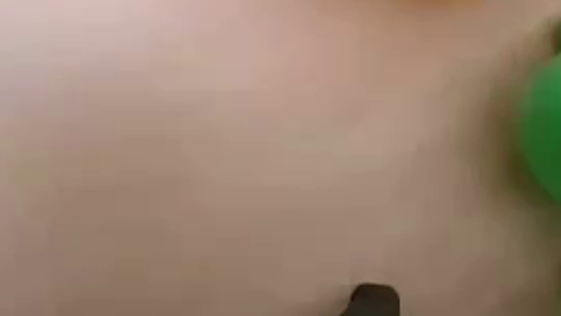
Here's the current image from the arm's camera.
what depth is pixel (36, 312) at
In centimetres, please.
About 9.7 centimetres.

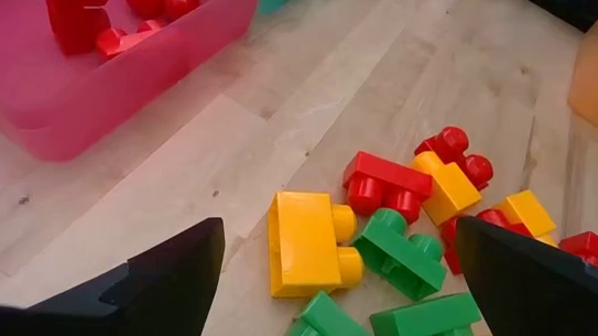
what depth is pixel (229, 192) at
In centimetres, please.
About 26.9 centimetres.

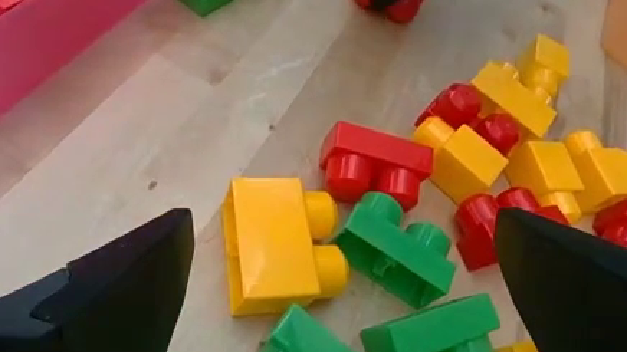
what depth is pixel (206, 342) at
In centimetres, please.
About 23.1 centimetres.

